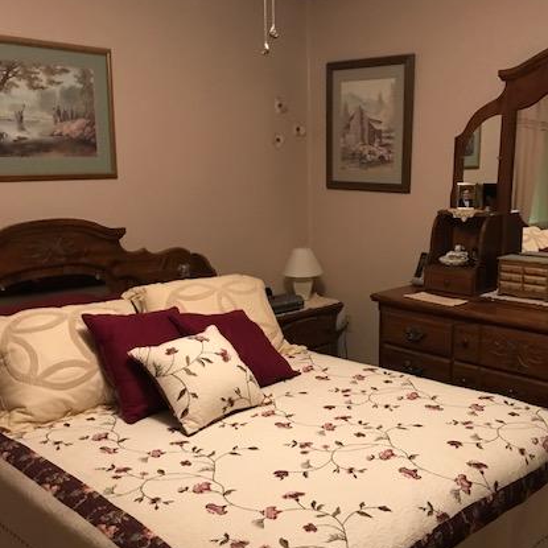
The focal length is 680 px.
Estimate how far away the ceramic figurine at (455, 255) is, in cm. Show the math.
Endpoints: (439, 258), (469, 258)
Actual size ≈ 15.7 cm
Apparent size = 469 - 439 = 30 px
Depth = focal length · actual size / apparent size = 680 · 15.7 / 30 = 355.9 cm
